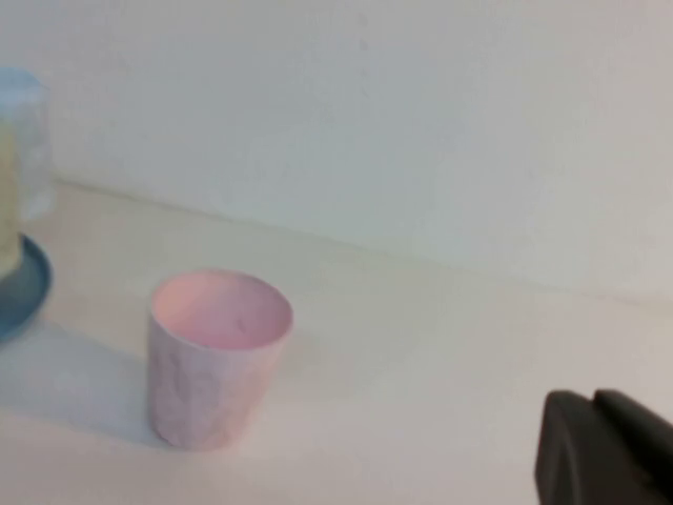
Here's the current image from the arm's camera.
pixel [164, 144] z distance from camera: 556 mm
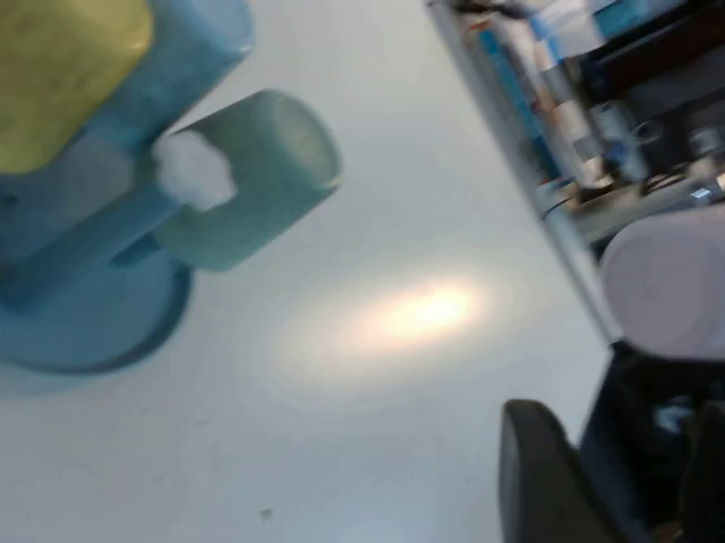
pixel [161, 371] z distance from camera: 412 mm
